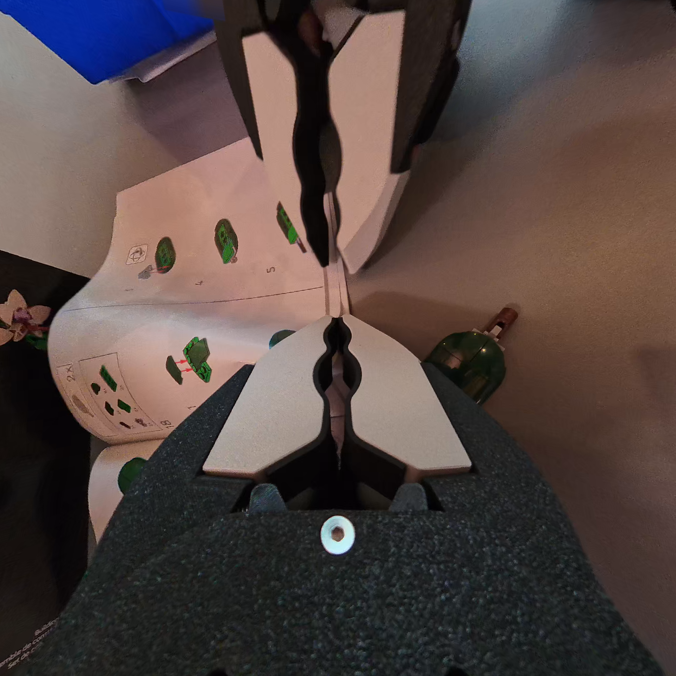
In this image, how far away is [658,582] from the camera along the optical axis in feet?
0.353

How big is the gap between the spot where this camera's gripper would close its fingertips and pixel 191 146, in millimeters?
189

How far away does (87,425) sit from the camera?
0.184 metres

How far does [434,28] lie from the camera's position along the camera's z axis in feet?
0.257

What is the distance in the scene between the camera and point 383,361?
9.6 cm

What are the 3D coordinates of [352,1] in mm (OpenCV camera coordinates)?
(4, -99, 84)

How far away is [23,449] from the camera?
0.165m

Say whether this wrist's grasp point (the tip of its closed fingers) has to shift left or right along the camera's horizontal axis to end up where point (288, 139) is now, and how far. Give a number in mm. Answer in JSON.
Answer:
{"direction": "left", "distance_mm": 21}

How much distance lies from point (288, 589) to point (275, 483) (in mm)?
23

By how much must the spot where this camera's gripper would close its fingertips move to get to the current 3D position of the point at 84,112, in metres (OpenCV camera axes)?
(-0.232, -0.197, 0.115)

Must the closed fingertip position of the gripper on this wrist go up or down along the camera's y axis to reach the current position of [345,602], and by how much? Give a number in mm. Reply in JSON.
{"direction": "down", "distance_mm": 48}

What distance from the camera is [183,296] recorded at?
0.192 m

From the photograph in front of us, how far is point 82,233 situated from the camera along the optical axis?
23.5 centimetres

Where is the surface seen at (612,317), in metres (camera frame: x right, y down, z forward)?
(0.120, -0.009, 0.124)

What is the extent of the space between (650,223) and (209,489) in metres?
0.196

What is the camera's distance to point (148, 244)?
21.2 cm

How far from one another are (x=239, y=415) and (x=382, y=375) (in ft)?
0.144

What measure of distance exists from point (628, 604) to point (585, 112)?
216mm

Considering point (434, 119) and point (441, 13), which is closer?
point (441, 13)

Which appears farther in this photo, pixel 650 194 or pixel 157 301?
pixel 157 301

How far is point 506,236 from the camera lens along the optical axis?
0.142 m

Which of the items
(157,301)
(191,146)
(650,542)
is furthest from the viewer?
(191,146)

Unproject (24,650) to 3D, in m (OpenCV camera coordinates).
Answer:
(-0.166, 0.165, 0.150)

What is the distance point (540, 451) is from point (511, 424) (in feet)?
0.051

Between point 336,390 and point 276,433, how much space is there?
0.268ft

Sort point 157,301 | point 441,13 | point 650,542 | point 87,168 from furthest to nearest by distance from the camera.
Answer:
point 87,168, point 157,301, point 650,542, point 441,13

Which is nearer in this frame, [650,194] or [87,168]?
[650,194]
